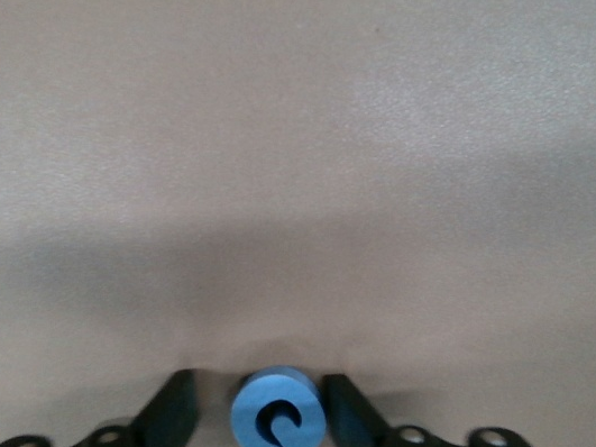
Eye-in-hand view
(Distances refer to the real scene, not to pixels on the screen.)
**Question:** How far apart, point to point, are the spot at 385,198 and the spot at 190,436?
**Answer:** Best guess: 0.107 m.

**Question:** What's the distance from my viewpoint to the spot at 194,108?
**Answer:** Around 0.143 m.

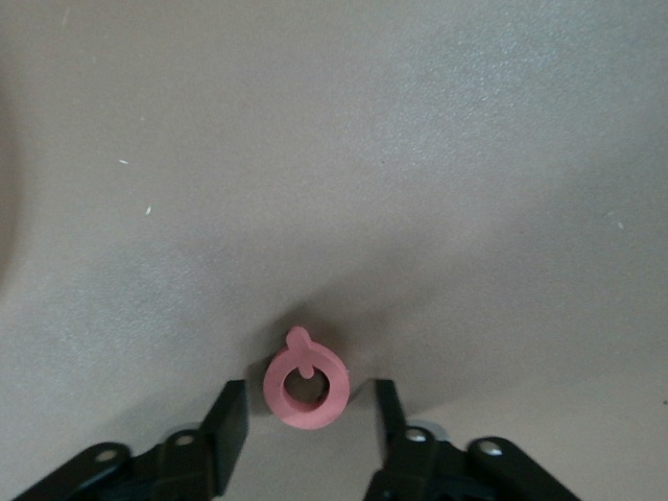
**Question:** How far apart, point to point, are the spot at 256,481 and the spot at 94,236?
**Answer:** Best guess: 0.120 m.

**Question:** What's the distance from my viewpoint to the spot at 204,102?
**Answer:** Around 0.150 m.

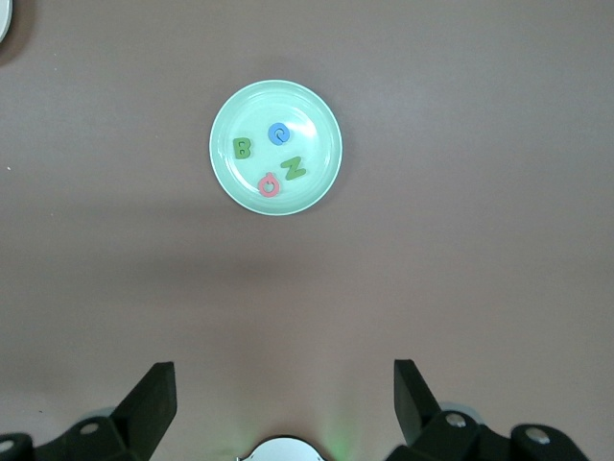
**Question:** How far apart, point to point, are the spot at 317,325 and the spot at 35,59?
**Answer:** Best guess: 0.604 m.

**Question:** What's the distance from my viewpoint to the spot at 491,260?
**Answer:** Around 0.613 m.

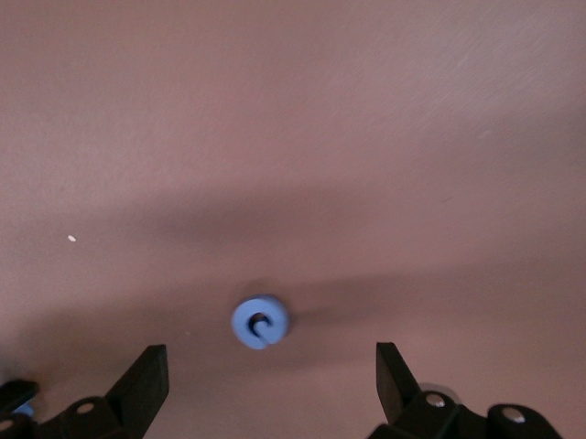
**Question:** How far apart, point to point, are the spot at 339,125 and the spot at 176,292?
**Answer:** Best guess: 0.140 m.

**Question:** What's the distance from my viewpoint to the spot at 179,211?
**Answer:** Around 0.210 m.

